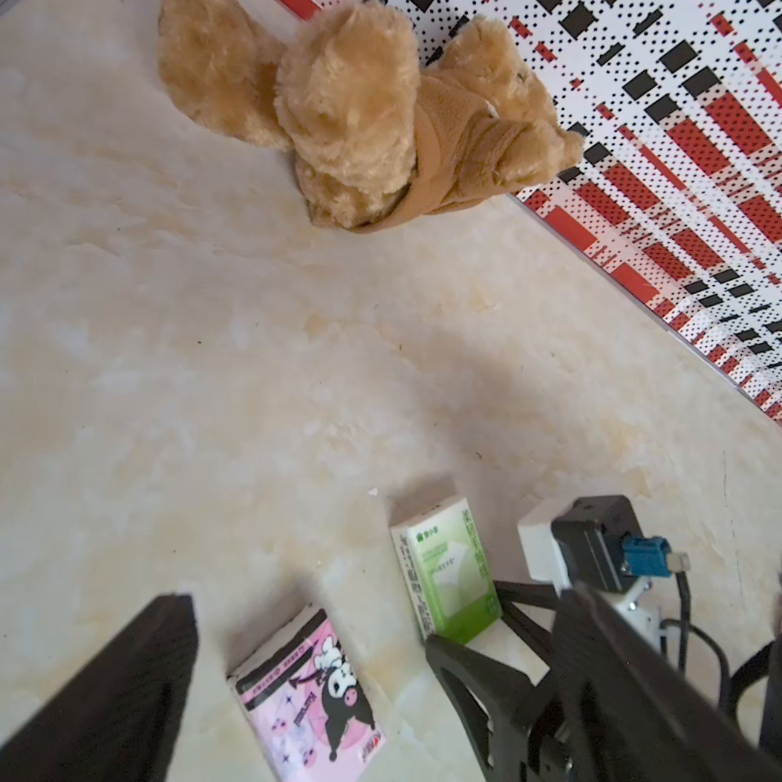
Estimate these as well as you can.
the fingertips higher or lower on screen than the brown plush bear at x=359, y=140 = lower
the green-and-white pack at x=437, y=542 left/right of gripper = right
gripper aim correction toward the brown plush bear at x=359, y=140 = left: 6 mm, then up: 59 mm
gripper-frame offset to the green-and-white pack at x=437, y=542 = right: 41 mm, then down: 161 mm, then forward: 162 mm
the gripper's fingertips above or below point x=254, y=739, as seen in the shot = above
